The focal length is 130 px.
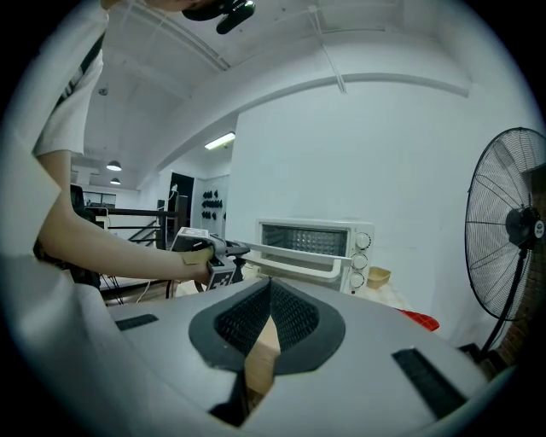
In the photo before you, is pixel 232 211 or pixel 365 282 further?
pixel 232 211

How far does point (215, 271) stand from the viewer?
7.62 inches

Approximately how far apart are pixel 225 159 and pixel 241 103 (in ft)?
9.817

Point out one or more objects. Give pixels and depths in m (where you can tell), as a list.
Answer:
- door handle (316, 272)
- oven (316, 239): 0.630 m

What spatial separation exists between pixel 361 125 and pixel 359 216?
58.6 cm

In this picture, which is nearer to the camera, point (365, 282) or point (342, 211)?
point (365, 282)

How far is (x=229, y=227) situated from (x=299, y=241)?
68.7 centimetres

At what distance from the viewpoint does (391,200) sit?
55.6 cm

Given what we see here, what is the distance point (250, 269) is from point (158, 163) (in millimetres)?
3370

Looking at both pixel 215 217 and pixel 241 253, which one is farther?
pixel 215 217

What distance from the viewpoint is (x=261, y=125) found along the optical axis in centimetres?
99.8

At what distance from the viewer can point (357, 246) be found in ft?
1.109

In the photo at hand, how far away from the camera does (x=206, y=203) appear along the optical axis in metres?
4.314

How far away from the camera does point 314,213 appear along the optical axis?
0.764 metres

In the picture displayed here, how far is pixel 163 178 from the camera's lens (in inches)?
121.87

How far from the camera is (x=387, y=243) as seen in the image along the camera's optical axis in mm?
553

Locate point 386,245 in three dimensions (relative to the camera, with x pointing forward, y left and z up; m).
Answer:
(0.556, -0.614, -0.172)

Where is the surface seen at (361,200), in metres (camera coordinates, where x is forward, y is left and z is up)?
(0.637, -0.489, 0.077)
